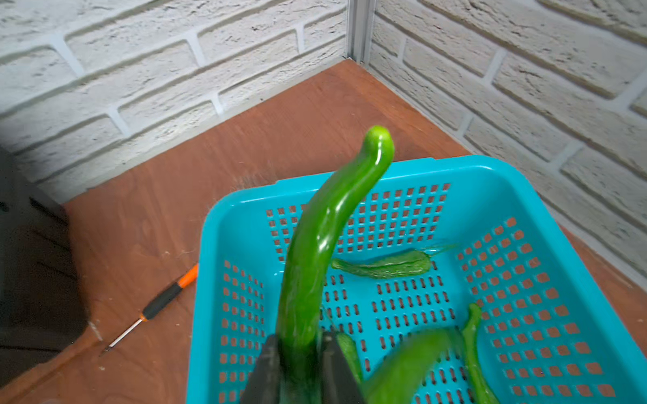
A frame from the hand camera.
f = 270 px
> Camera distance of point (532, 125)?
35.1 centimeters
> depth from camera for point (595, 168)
31.9 centimeters
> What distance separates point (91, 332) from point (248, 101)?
37.9 centimeters
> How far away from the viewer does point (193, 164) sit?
39.4 centimeters
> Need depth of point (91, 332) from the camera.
27.6 centimeters
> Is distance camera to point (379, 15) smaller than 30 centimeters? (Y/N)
N
